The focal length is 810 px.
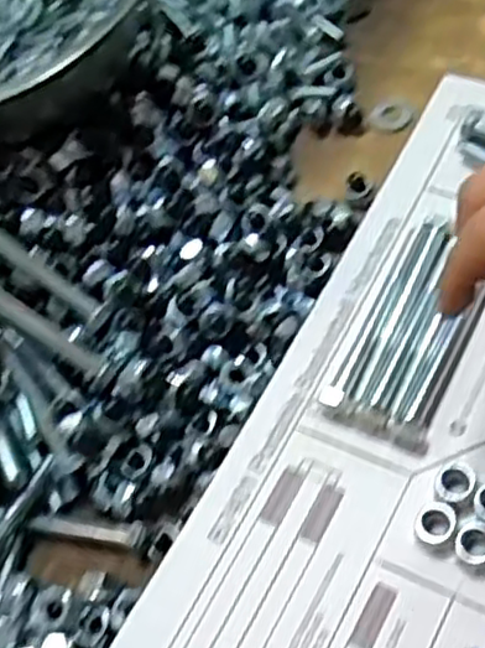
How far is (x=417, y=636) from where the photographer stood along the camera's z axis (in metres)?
0.317

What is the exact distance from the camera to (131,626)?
0.359m

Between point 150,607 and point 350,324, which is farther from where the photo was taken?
point 350,324

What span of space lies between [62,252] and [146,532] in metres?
0.148

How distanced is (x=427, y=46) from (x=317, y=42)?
0.229ft

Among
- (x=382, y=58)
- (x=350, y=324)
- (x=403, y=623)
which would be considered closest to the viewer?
(x=403, y=623)

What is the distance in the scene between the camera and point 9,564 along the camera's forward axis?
1.309 feet

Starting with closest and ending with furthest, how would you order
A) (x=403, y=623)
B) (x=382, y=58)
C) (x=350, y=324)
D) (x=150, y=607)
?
(x=403, y=623), (x=150, y=607), (x=350, y=324), (x=382, y=58)

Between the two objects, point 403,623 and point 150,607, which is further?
point 150,607

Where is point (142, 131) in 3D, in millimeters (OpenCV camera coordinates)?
(-50, -100, 448)

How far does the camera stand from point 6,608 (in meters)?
0.383

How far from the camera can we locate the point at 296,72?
0.509 m

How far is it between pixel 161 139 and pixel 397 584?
262mm

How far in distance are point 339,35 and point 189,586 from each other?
1.135 feet

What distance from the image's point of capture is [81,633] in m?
0.372

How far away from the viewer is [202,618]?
34.8 cm

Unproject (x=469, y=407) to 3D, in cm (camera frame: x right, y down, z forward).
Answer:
(10.4, 3.8, 35.9)

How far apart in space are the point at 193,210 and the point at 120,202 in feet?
0.122

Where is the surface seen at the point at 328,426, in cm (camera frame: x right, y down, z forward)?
(4.1, 4.9, 37.8)

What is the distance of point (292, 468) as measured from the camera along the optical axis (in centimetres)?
37.3

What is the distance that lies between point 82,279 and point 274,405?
0.121 meters

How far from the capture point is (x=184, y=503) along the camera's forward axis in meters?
0.392
